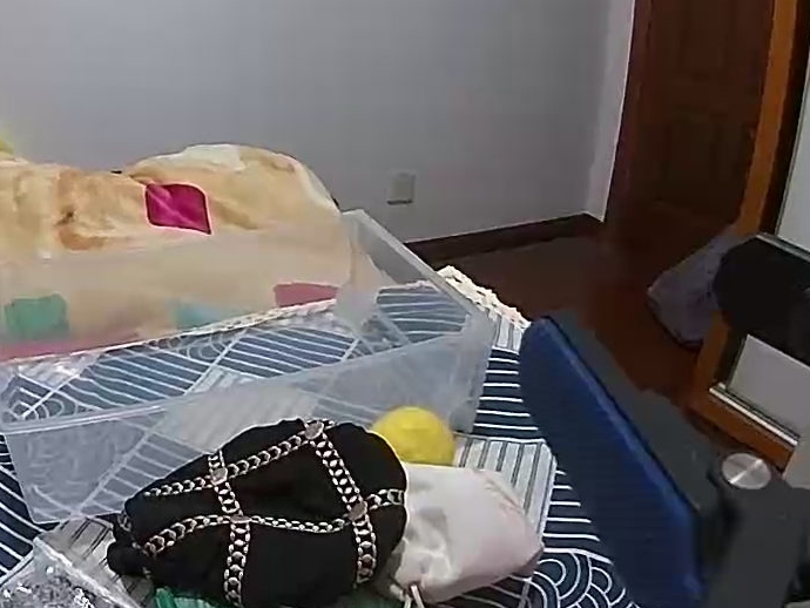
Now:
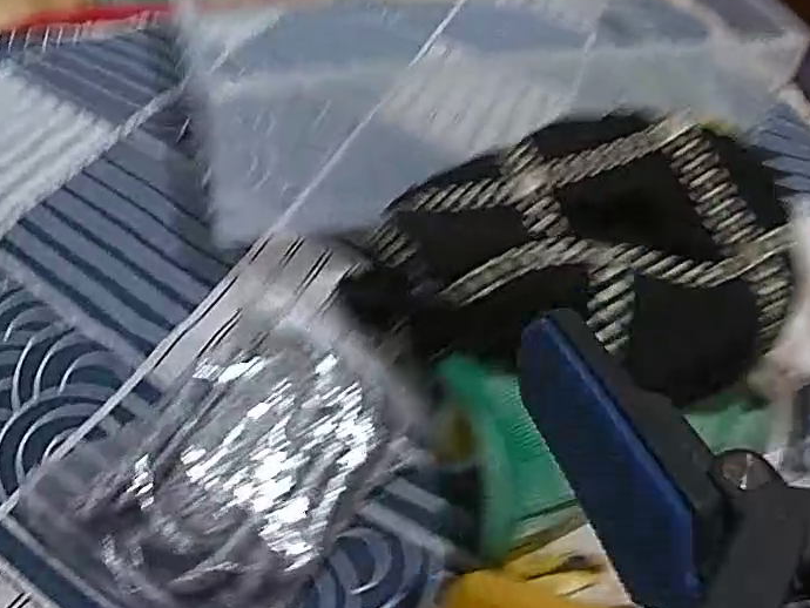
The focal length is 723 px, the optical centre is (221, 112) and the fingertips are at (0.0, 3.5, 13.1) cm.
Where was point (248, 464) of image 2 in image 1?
out of view
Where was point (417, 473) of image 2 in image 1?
out of view
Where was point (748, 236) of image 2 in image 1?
[355, 500]
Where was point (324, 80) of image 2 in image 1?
[112, 411]
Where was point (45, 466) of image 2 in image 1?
out of view
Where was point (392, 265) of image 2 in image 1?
[124, 533]
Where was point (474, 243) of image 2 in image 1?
[168, 516]
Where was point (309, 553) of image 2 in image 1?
out of view
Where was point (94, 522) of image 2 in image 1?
out of view
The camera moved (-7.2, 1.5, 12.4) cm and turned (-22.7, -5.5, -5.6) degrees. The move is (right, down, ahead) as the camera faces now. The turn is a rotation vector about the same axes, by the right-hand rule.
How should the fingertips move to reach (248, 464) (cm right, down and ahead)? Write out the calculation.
Match in image 1: out of view, so can't triangulate
Estimated depth ≈ 15.8 cm
Right of the camera ≈ 0.6 cm
Down from the camera ≈ 8.4 cm
From the fingertips = (right, down, depth) − fingertips = (0.6, 8.4, 15.8) − (0.0, 3.5, 13.1) = (0.6, 4.9, 2.7) cm
Between the fingers? no
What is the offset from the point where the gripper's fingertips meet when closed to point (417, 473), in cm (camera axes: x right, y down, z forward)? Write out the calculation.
Match in image 1: out of view, so can't triangulate
Estimated depth ≈ 17.8 cm
Right of the camera ≈ 5.4 cm
Down from the camera ≈ 10.1 cm
From the fingertips = (right, down, depth) − fingertips = (5.4, 10.1, 17.8) − (0.0, 3.5, 13.1) = (5.4, 6.6, 4.7) cm
Between the fingers? no
